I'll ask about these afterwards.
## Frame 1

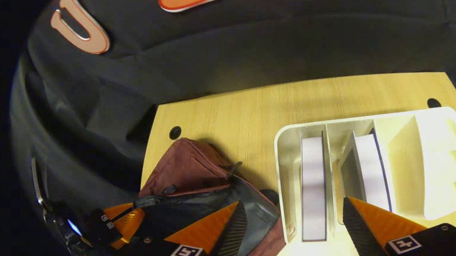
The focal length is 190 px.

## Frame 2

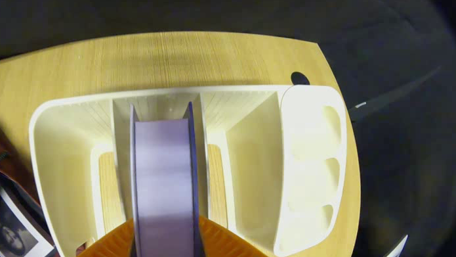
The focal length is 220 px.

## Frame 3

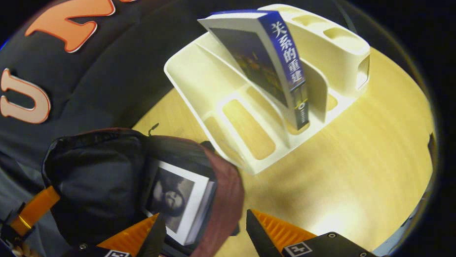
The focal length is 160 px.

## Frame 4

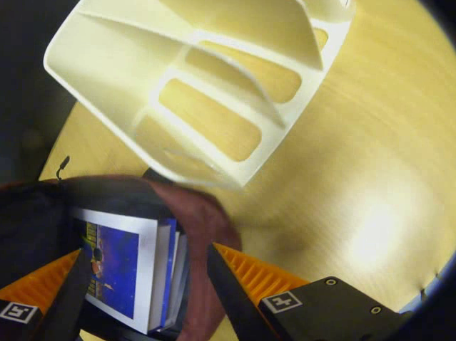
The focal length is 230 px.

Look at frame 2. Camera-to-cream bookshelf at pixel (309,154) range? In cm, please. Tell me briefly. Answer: Estimated at 23.5 centimeters.
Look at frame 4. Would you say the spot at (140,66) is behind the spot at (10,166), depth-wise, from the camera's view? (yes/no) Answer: No.
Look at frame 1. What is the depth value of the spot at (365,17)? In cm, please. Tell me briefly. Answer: Close to 20.5 centimeters.
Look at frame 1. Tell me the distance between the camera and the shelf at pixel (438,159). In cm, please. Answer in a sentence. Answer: It's roughly 16.3 centimeters from the lens.
